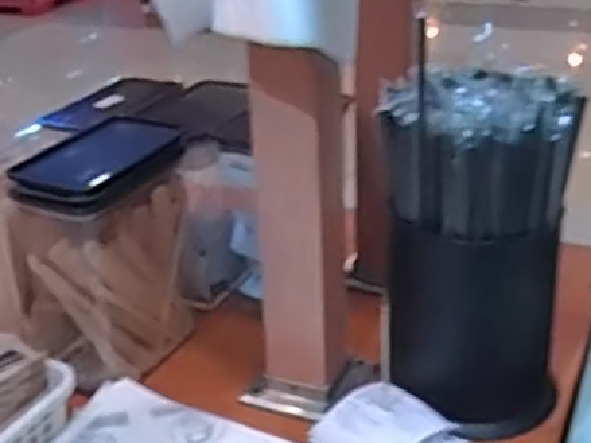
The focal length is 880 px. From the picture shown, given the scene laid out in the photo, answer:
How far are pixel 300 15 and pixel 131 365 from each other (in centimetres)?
37.2

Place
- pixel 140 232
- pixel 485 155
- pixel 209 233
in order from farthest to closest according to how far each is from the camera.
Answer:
pixel 209 233 > pixel 140 232 > pixel 485 155

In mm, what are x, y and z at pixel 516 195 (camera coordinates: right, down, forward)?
(146, -17, 583)

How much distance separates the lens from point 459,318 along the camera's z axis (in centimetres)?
63.4

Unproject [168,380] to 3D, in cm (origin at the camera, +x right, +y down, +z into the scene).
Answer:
(-10.5, 13.2, 73.1)

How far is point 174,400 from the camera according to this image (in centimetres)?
70.6

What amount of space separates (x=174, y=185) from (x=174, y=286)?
89 mm

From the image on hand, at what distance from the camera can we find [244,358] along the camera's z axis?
30.74 inches

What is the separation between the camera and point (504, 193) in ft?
1.891

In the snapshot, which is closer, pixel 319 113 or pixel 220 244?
pixel 319 113

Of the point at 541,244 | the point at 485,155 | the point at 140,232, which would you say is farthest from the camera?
the point at 140,232

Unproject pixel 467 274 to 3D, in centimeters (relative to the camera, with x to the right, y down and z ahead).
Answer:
(12.0, 3.7, 61.8)

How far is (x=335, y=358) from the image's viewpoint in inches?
27.84

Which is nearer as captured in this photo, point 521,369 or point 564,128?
point 564,128

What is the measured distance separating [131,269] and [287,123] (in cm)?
21.0

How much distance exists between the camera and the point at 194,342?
79.4 centimetres

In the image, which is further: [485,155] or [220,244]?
[220,244]

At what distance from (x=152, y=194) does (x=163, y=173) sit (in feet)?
0.069

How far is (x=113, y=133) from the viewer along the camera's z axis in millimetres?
700

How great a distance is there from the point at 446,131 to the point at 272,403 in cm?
26.1

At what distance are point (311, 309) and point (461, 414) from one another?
0.133 meters

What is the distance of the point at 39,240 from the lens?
0.704m

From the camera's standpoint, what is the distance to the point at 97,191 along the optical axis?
638 mm
